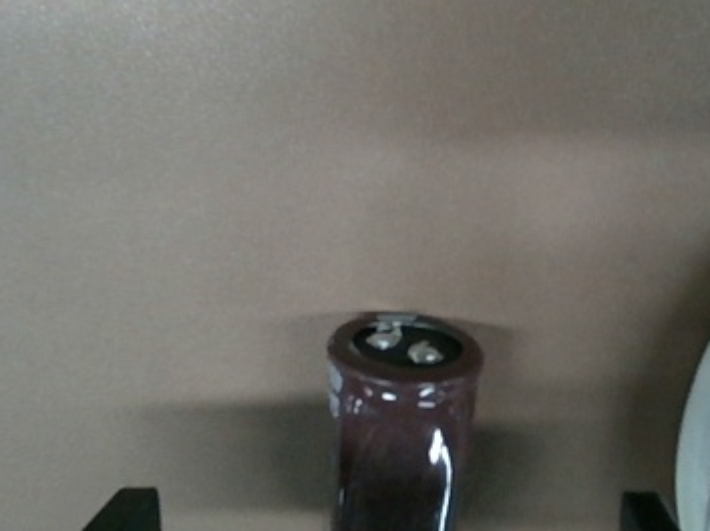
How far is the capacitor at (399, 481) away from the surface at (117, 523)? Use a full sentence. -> The real-world distance between the capacitor at (399, 481) and the surface at (117, 523) is approximately 0.050 m.
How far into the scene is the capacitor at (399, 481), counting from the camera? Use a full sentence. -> In this image, the depth of the capacitor at (399, 481) is roughly 0.146 m.
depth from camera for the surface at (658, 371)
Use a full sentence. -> The surface at (658, 371) lies at roughly 0.160 m from the camera.
